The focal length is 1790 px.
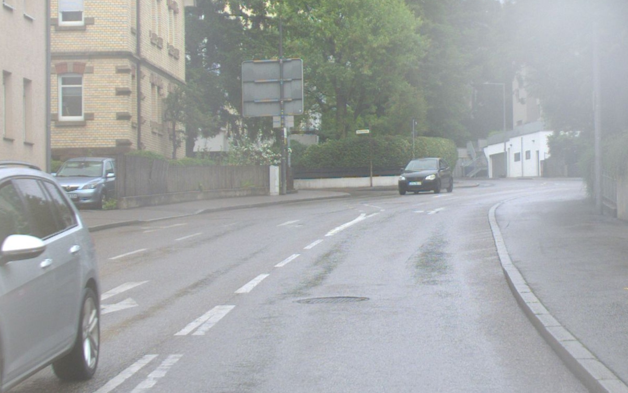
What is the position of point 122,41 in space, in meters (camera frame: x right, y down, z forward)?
(-6.09, -4.90, 57.01)

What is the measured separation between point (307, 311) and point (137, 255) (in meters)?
10.9

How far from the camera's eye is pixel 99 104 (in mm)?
57044

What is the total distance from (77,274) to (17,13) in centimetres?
2983

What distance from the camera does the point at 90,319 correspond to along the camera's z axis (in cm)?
1173

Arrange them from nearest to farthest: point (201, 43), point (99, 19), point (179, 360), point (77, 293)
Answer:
point (77, 293), point (179, 360), point (99, 19), point (201, 43)

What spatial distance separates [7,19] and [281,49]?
33.5m

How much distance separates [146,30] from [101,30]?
1445 mm

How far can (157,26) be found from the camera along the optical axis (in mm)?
58935

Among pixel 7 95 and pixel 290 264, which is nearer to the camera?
pixel 290 264

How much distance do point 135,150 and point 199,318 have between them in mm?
40457

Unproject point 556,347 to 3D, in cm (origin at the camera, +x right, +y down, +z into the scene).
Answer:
(185, 114, 1366)

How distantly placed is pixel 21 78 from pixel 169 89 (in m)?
20.3

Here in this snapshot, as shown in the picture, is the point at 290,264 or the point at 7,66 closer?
the point at 290,264

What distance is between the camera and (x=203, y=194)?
5686 centimetres

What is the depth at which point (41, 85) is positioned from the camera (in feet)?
141

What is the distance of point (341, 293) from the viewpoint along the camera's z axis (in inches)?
756

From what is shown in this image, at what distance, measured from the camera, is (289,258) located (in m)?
25.6

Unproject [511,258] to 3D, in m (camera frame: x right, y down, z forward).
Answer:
(2.71, 0.84, 24.53)

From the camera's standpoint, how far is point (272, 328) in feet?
51.6

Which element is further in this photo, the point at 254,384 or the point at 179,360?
the point at 179,360

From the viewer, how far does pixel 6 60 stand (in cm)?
3947

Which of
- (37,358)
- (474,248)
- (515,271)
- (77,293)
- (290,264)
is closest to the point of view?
(37,358)
